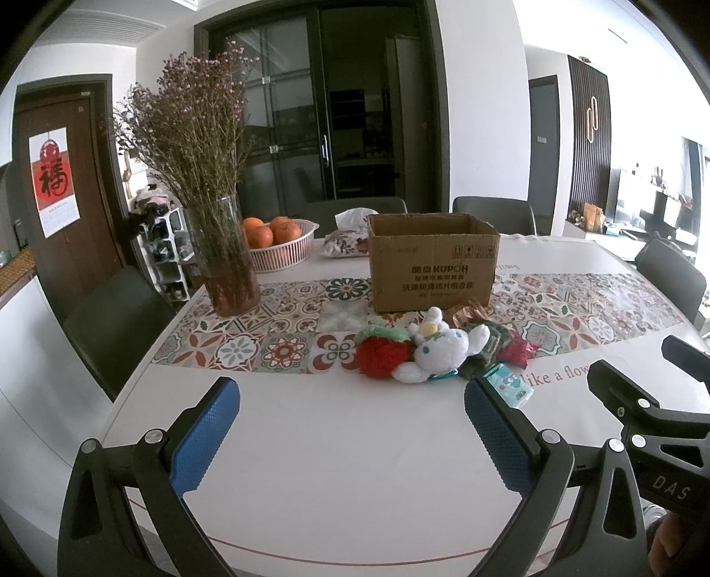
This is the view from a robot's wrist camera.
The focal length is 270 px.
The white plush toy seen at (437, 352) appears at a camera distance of 35 cm.
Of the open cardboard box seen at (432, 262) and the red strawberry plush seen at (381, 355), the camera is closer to the red strawberry plush.
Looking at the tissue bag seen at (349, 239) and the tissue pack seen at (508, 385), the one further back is the tissue bag.
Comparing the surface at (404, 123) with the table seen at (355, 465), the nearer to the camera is the table seen at (355, 465).
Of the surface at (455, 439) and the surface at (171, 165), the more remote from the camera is the surface at (171, 165).
